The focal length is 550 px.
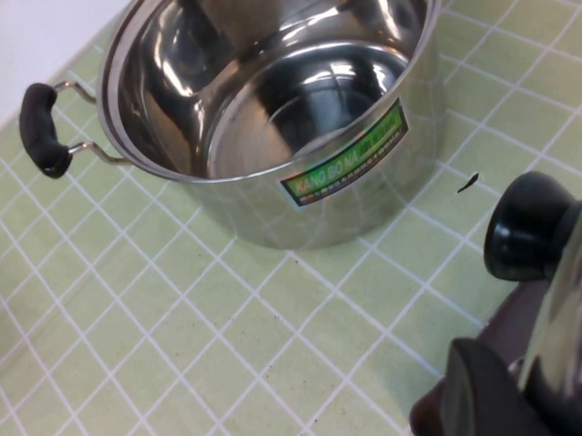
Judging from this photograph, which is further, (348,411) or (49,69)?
(49,69)

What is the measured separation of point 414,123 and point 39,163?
0.229m

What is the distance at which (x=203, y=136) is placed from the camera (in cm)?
46.9

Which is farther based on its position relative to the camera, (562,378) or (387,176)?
(387,176)

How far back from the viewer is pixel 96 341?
450 mm

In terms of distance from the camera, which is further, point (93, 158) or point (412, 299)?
point (93, 158)

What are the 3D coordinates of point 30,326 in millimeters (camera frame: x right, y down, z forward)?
(-224, 84, 482)

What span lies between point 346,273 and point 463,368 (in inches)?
11.84

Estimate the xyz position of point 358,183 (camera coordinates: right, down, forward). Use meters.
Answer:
(0.044, -0.030, 0.348)

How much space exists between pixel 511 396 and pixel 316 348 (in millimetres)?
299

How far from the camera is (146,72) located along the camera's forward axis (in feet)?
1.360

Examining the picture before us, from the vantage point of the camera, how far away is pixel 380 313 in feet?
1.242

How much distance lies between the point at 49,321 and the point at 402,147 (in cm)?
33.1

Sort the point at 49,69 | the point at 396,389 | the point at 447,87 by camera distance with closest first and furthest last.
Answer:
the point at 396,389 → the point at 447,87 → the point at 49,69

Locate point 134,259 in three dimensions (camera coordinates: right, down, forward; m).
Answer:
(-0.133, 0.025, 0.475)

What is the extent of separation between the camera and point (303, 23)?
455 millimetres

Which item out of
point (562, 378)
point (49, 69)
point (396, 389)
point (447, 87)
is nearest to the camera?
point (562, 378)

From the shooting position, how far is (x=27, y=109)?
0.356 meters

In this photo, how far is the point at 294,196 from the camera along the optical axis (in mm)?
335

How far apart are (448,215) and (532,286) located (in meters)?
0.076

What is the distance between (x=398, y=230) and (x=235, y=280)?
0.431ft

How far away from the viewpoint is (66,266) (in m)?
0.498

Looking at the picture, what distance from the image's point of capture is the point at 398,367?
0.359 metres
